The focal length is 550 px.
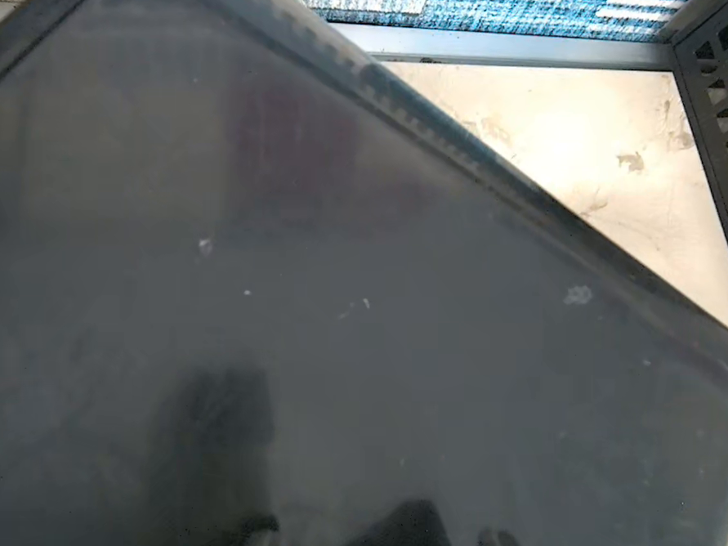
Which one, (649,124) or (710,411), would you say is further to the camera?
(649,124)

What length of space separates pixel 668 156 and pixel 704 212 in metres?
0.044

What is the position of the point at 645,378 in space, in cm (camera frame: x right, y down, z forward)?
(6.3, 2.2, 11.9)

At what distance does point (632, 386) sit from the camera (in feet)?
0.383

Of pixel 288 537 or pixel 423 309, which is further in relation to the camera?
pixel 423 309

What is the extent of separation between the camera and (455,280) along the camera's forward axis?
0.116m

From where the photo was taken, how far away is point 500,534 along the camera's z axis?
94 mm

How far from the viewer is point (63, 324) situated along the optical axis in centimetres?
9.3

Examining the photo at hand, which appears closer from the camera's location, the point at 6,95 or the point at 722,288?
the point at 6,95

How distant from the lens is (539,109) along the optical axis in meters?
0.356

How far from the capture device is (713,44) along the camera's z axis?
370mm

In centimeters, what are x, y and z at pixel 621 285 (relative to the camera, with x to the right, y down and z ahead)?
(6.0, 0.3, 12.4)

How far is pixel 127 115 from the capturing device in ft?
0.366

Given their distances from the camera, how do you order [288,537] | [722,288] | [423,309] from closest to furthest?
[288,537], [423,309], [722,288]

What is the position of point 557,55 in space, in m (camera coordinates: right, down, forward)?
(0.136, -0.143, 0.373)

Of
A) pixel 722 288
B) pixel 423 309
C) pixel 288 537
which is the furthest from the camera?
pixel 722 288

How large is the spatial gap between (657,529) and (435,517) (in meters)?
0.049

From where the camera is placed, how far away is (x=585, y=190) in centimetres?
34.8

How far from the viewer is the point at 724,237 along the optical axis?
36.6 cm

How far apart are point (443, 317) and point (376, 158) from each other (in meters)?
0.037

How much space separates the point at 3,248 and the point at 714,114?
1.400ft
